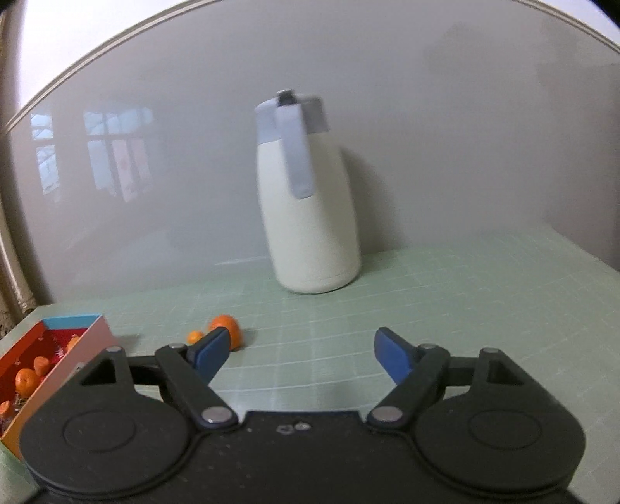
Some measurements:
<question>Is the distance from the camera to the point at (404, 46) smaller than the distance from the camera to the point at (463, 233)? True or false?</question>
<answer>True</answer>
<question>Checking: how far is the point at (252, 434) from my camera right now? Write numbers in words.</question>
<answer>Five centimetres</answer>
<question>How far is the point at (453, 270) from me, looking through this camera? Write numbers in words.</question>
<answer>Thirty-seven centimetres</answer>
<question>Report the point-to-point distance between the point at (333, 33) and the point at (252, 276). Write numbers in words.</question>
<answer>Forty-four centimetres</answer>
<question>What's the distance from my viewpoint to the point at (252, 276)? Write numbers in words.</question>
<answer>Forty-nine centimetres</answer>
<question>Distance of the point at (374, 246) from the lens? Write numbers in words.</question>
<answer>Forty-nine centimetres</answer>
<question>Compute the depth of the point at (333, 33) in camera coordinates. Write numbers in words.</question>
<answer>Thirty-six centimetres</answer>
